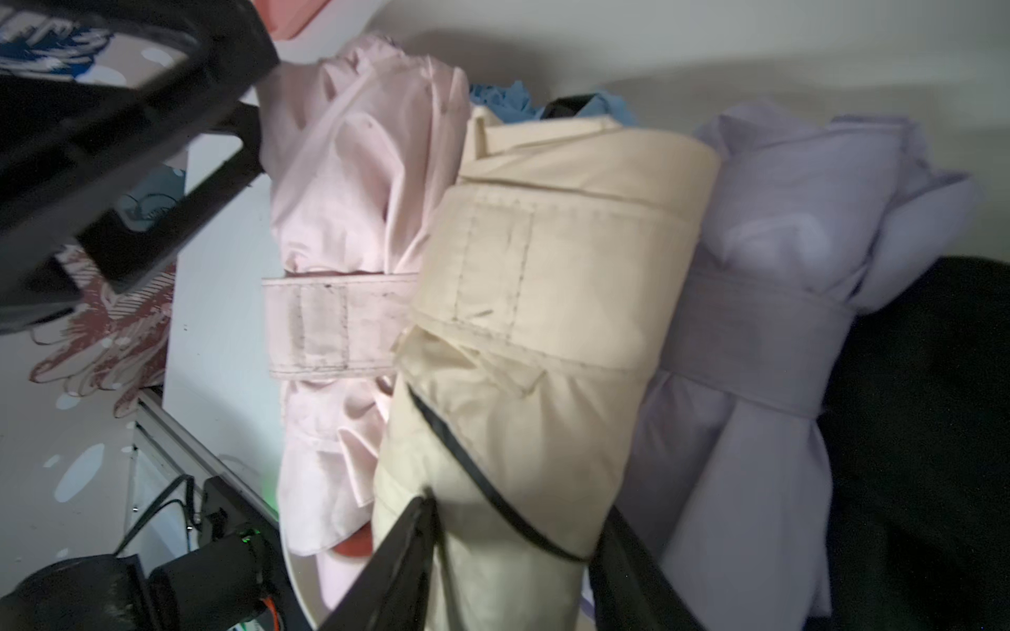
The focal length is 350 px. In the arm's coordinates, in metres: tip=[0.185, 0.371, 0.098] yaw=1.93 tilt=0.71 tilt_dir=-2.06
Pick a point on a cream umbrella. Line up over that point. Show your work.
Cream umbrella: pixel (547, 274)
Going straight down, the gripper lands at: (508, 514)
Gap right in the picture ~ 0.019 m
Gap up in the picture ~ 0.057 m
Picture right, in the arm's axes = (cos(yaw), sin(yaw)) = (cos(1.93), sin(1.93)) = (-0.352, 0.936)
Picture up, in the arm's axes = (-sin(yaw), cos(yaw)) = (-0.936, -0.352)
Move = gap right * picture right + gap up * picture up = 0.019 * (-0.352, 0.936) + 0.057 * (-0.936, -0.352) = (-0.060, -0.002) m
Goal = tip + move = (0.185, 0.371) + (-0.060, -0.002) = (0.125, 0.369) m
Distance to move = sqrt((-0.060)**2 + (-0.002)**2) = 0.060 m
Lined up to begin with (within 0.02 m)? 0.060 >= 0.02, so no
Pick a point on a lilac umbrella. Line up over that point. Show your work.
Lilac umbrella: pixel (792, 262)
Going straight down, the gripper lands at: (508, 514)
Gap right in the picture ~ 0.065 m
Gap up in the picture ~ 0.063 m
Picture right, in the arm's axes = (cos(yaw), sin(yaw)) = (cos(1.93), sin(1.93)) = (-0.352, 0.936)
Picture up, in the arm's axes = (-sin(yaw), cos(yaw)) = (-0.936, -0.352)
Move = gap right * picture right + gap up * picture up = 0.065 * (-0.352, 0.936) + 0.063 * (-0.936, -0.352) = (-0.082, 0.039) m
Goal = tip + move = (0.185, 0.371) + (-0.082, 0.039) = (0.103, 0.410) m
Distance to move = sqrt((-0.082)**2 + 0.039**2) = 0.091 m
Lined up to begin with (within 0.02 m)? 0.091 >= 0.02, so no
